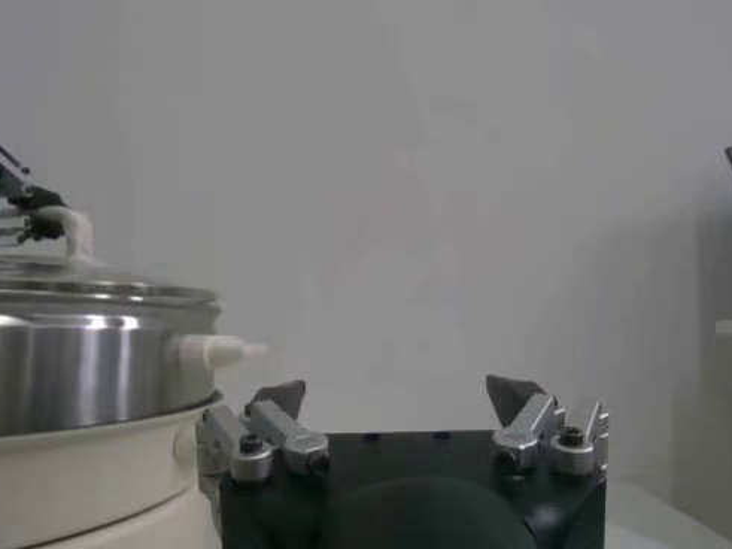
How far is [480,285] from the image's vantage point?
71.2cm

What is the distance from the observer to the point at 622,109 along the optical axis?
72.4 centimetres

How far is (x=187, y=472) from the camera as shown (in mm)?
334

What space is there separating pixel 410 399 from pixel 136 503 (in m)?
0.446

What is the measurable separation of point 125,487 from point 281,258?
45.6cm

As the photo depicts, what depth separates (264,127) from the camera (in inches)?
28.87

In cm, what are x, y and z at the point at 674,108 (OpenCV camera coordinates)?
(46.8, -25.2, 72.5)

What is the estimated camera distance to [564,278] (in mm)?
701

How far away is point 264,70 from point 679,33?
0.636m

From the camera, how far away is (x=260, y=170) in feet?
2.385

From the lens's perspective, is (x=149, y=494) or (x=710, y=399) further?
(x=710, y=399)

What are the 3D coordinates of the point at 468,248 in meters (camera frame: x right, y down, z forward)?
(0.152, -0.038, 0.719)

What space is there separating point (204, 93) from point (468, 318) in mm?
508

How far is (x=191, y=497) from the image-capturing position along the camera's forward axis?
341 mm

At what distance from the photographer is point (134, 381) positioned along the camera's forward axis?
292 millimetres

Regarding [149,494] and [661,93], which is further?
[661,93]

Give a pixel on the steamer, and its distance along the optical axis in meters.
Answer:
(39, 358), 0.255 meters
